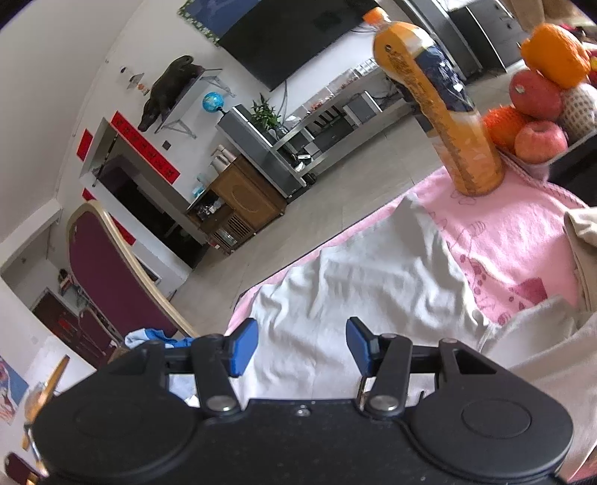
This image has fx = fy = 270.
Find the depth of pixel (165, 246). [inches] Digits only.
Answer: 136.0
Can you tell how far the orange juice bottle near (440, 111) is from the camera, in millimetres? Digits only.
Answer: 280
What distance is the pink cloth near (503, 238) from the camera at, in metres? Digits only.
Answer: 0.267
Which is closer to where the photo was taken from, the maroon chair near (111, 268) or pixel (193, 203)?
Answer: maroon chair near (111, 268)
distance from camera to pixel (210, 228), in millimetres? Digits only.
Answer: 2587
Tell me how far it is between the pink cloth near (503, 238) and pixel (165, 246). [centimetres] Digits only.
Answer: 383.5
